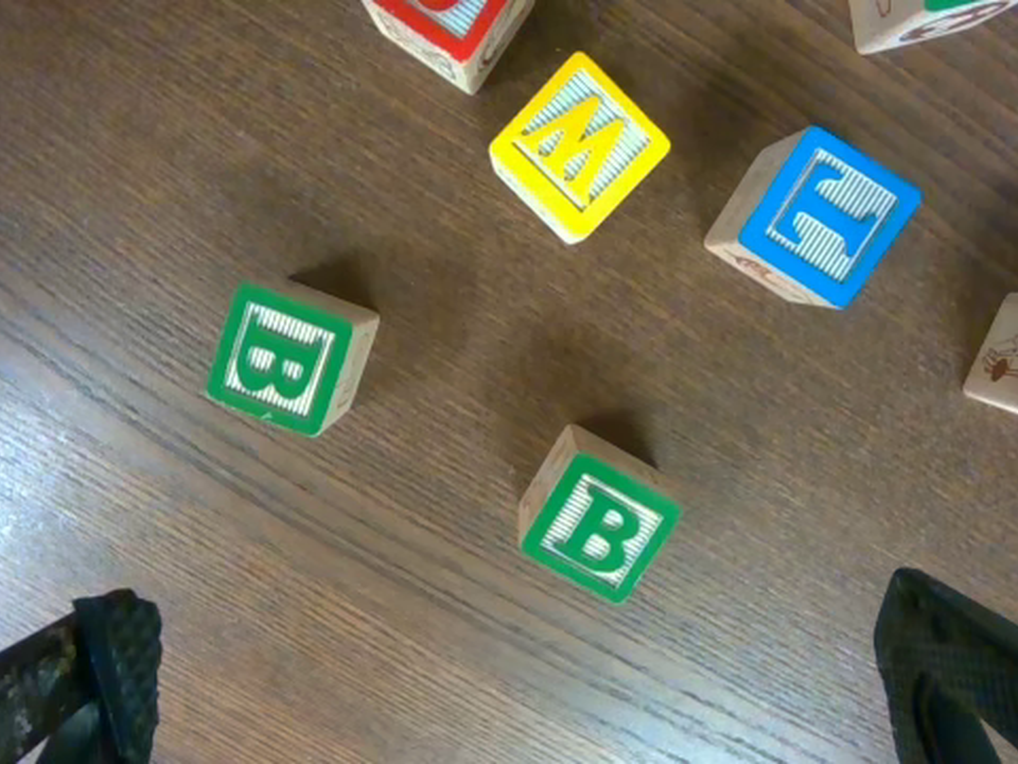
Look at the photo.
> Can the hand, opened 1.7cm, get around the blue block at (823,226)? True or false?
False.
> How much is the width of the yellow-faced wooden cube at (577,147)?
3cm.
